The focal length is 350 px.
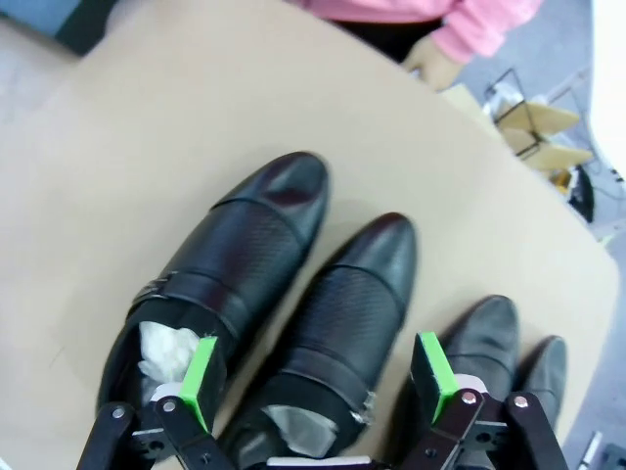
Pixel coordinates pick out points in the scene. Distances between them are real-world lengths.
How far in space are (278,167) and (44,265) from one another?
0.233 m

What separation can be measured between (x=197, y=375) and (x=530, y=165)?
59.22 inches

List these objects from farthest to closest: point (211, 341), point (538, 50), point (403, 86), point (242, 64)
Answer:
point (538, 50) → point (403, 86) → point (242, 64) → point (211, 341)

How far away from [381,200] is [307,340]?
0.513ft

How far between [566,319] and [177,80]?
0.498 meters

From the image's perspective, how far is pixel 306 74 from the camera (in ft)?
1.100

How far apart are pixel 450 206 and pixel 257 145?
0.634 feet

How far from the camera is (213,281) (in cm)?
21.0

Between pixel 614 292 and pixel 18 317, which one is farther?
pixel 614 292

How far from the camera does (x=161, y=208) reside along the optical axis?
288 mm

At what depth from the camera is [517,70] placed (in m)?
1.622

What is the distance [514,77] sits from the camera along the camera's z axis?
5.146 feet

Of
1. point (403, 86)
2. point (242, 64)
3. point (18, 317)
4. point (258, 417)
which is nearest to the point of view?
point (258, 417)

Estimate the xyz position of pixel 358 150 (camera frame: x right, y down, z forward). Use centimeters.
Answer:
(4.3, -8.7, 32.7)

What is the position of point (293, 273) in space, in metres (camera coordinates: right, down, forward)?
(-0.014, 0.023, 0.262)

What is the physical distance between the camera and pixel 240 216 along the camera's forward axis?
0.248 meters

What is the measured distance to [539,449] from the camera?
67mm

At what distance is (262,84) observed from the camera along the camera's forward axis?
1.068ft

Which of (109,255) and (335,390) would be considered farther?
(109,255)

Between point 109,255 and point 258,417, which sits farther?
point 109,255

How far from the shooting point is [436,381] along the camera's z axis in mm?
105

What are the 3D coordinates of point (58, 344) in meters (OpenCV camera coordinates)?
(-0.226, 0.091, 0.249)

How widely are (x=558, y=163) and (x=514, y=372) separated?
132.0 centimetres
